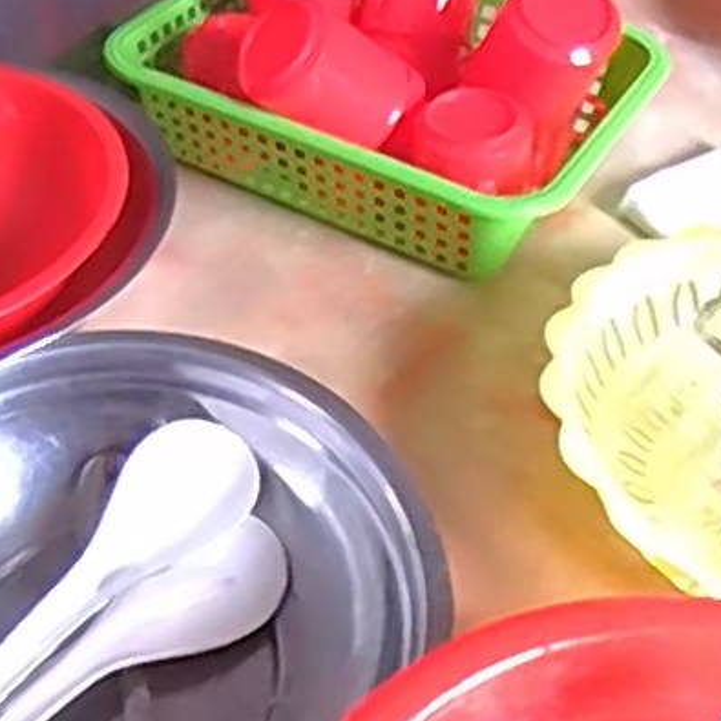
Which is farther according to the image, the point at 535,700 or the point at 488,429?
the point at 488,429

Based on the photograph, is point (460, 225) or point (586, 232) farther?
point (586, 232)

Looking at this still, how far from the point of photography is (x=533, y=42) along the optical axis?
0.654 meters

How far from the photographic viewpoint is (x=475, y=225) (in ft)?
2.052

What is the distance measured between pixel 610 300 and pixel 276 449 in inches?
7.19

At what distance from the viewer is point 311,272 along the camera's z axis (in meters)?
0.678

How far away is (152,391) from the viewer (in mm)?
538

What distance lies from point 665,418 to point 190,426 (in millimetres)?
236

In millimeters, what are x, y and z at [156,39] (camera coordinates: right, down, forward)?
(-132, -208, 726)

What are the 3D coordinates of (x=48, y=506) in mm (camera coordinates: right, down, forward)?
(-144, 68, 526)

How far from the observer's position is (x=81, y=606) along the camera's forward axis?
47.1 cm

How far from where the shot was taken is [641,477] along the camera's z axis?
0.573m

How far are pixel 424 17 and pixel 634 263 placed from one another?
0.240m

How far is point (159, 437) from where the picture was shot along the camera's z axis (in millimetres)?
523

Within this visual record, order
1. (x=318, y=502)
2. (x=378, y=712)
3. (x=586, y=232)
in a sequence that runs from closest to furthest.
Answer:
(x=378, y=712) < (x=318, y=502) < (x=586, y=232)

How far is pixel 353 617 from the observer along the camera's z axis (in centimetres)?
47.5

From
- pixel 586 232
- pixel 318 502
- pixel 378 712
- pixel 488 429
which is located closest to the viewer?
pixel 378 712

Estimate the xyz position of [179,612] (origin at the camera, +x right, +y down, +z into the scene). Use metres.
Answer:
(-0.075, 0.104, 0.480)

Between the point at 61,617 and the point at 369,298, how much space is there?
0.273 metres

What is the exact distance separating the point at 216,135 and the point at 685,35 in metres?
0.415

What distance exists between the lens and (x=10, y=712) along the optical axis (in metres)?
0.435

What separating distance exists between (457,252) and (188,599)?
0.864ft
